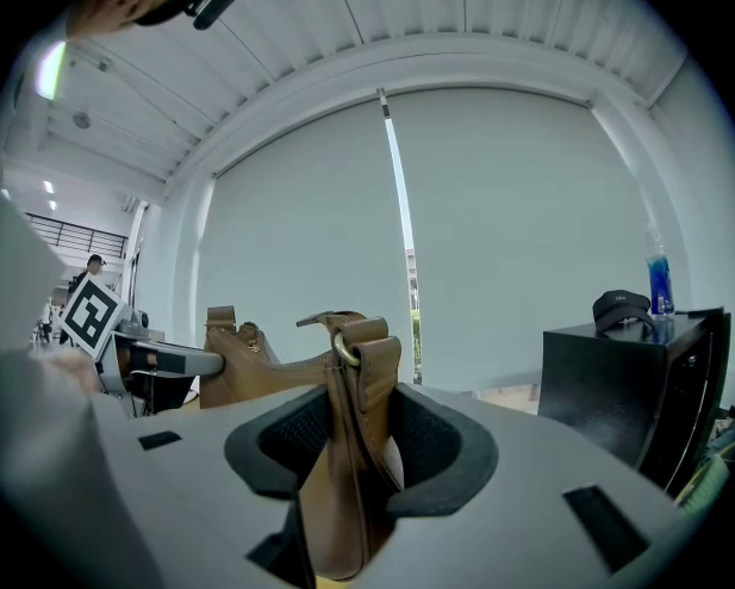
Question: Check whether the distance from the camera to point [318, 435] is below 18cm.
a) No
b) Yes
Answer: b

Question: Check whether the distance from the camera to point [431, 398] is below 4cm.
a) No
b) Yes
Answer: a

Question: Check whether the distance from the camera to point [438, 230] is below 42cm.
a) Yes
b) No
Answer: b

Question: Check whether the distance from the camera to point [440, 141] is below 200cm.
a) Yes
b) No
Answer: a

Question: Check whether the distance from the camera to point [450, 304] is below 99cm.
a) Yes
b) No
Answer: a

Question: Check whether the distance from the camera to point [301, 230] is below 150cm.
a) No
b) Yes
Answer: b

